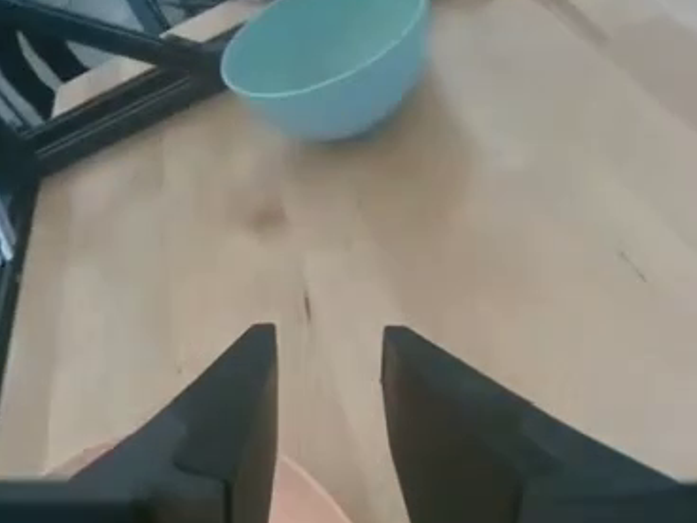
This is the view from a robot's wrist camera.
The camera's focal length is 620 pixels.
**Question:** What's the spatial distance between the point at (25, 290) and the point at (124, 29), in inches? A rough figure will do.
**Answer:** 10 inches

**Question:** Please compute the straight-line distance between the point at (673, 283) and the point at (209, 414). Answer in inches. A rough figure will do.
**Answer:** 12 inches

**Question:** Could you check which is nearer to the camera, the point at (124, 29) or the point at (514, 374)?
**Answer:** The point at (514, 374)

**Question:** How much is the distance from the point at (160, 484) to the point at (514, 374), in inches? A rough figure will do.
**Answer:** 11 inches

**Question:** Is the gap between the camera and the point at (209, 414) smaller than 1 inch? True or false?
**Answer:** False

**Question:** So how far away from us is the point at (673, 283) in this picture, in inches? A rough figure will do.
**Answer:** 12 inches

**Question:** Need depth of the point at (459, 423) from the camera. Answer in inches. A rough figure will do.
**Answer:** 3 inches

